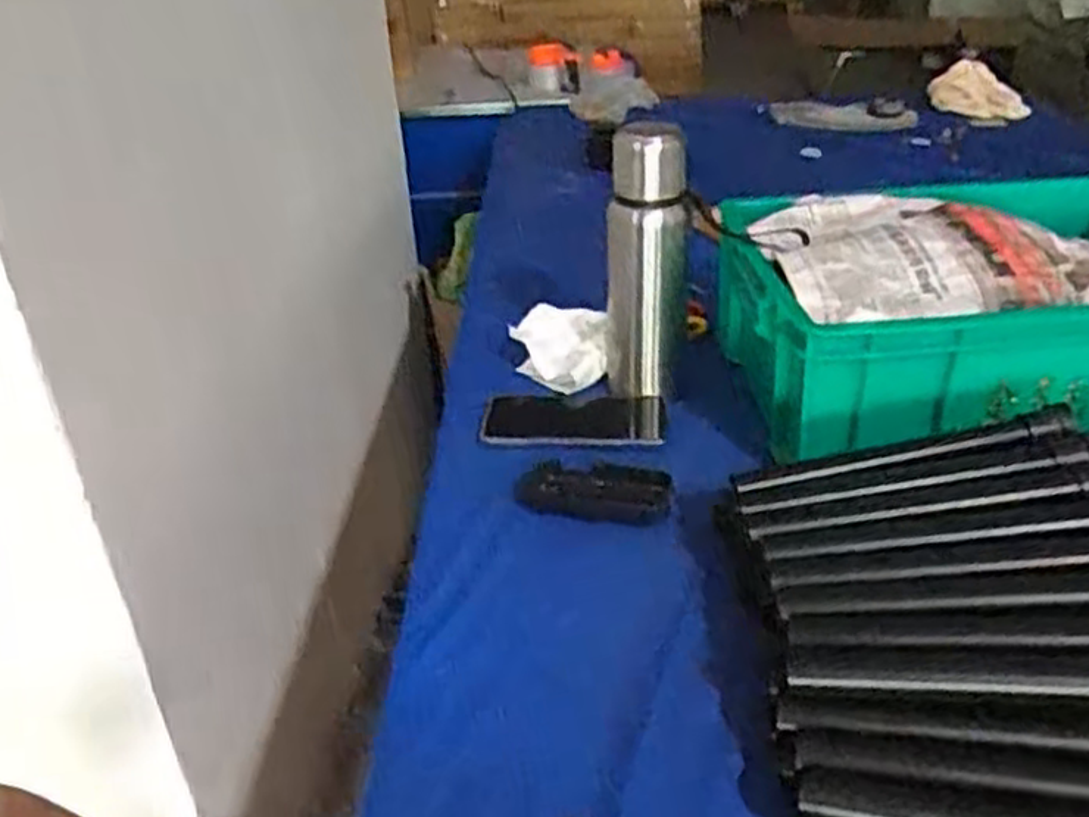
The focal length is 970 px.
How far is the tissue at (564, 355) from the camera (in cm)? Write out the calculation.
Opposite edges: (509, 337), (606, 337)
Actual size across the view: about 9.4 cm
Apparent size = 606 - 509 = 97 px
Distance = focal length * actual size / apparent size = 970 * 9.4 / 97 = 94.0 cm
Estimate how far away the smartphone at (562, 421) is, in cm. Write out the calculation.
Opposite edges: (480, 422), (667, 422)
Actual size across the view: about 16.6 cm
Apparent size = 667 - 480 = 187 px
Distance = focal length * actual size / apparent size = 970 * 16.6 / 187 = 86.1 cm
